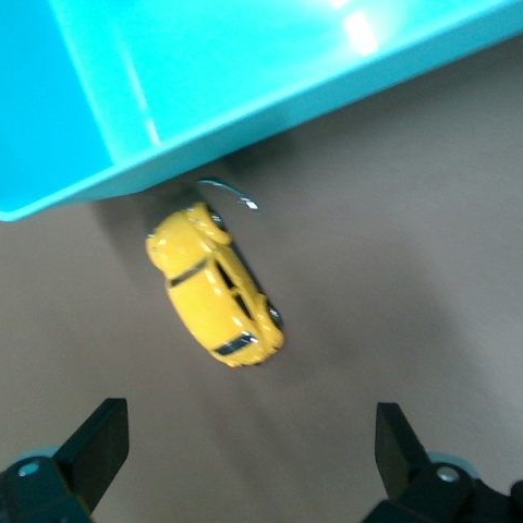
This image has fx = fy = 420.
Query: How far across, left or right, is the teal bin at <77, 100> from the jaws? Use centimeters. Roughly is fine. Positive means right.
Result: -12
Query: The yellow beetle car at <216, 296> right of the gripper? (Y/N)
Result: N
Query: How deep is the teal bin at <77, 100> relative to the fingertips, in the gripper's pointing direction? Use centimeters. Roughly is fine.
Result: 11
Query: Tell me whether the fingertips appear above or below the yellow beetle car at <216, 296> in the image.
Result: below
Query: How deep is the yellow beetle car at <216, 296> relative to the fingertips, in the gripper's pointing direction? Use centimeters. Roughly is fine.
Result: 9
